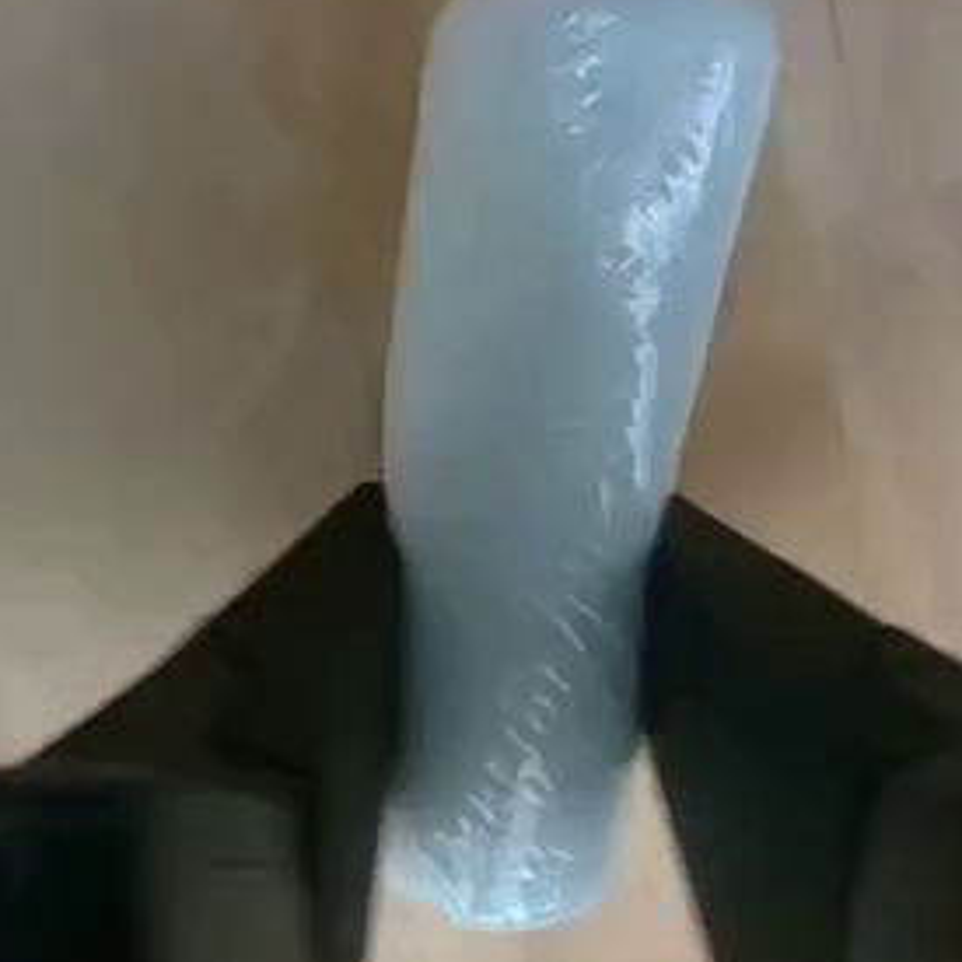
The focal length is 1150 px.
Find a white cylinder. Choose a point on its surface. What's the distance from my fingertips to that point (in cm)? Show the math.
Where the fingertips would meet: pixel (539, 549), depth ≈ 10.9 cm
White cylinder: pixel (599, 61), depth ≈ 8.6 cm
Forward = object depth - fingertip depth = 8.6 - 10.9 = -2.3 cm
Right of the fingertips ≈ 0.2 cm
Down from the fingertips ≈ -4.1 cm
Straight-line distance = √(forward² + right² + down²) = √((-2.3)² + 0.2² + (-4.1)²) = 4.7 cm
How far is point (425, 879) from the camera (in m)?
0.098
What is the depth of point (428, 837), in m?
0.097
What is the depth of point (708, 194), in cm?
8.9
